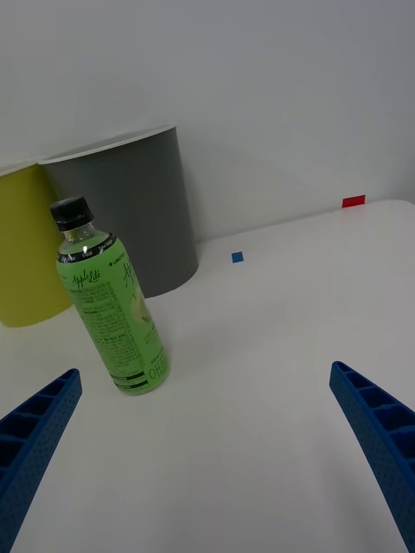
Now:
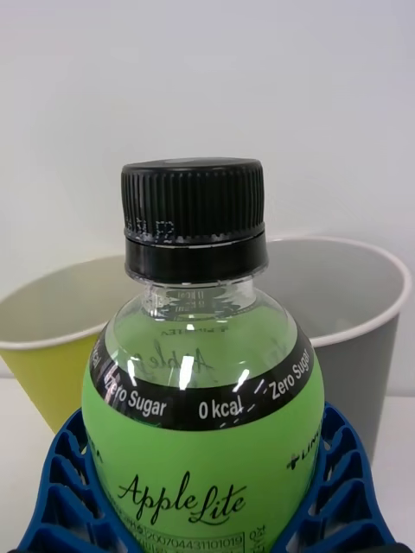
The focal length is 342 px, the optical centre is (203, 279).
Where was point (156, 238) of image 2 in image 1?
moved
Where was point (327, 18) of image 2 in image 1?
out of view
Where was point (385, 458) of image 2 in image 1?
[210, 264]
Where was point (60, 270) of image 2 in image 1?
out of view
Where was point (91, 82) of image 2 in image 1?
out of view
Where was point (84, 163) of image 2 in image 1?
out of view
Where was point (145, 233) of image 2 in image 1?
moved
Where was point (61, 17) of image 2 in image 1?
out of view
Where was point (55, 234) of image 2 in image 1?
out of view
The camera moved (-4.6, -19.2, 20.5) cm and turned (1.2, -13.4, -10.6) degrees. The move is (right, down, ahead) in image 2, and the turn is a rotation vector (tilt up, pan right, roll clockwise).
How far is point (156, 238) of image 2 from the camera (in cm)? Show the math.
Same point in image 1: it moved, so can't triangulate
Depth ≈ 7.8 cm
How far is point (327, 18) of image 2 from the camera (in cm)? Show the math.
Same point in image 1: out of view, so can't triangulate
Depth ≈ 29.2 cm
